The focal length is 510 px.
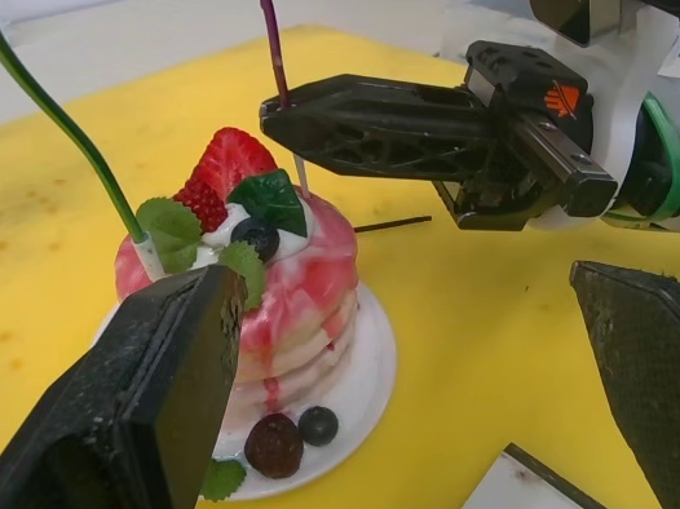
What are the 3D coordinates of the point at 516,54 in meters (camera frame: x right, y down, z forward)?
(0.059, -0.067, 0.167)

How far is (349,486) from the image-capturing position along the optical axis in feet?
0.607

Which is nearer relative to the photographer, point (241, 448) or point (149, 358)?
point (149, 358)

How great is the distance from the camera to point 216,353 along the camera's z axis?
8.1cm

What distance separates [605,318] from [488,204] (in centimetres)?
9.7

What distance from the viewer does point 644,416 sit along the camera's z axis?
77mm

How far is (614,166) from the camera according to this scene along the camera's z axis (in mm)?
159

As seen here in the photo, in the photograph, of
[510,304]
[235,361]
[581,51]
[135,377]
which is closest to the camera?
[135,377]

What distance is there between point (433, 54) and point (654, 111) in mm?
397

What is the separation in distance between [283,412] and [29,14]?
61.0 cm

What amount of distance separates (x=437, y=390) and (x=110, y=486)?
0.170 metres

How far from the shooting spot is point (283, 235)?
0.162 metres

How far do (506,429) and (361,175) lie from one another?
0.117 meters

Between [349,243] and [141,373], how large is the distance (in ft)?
0.394

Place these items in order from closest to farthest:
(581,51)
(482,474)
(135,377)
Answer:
(135,377) → (581,51) → (482,474)

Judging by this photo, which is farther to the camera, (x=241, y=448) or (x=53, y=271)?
(x=53, y=271)

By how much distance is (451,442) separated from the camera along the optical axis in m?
0.197

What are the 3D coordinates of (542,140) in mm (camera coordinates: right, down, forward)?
(59, -33, 144)

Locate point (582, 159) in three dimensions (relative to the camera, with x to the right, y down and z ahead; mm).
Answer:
(65, -25, 132)

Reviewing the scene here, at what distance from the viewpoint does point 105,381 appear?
6.4 cm

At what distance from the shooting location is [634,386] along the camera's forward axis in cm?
8.0

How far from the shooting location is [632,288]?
0.078 m
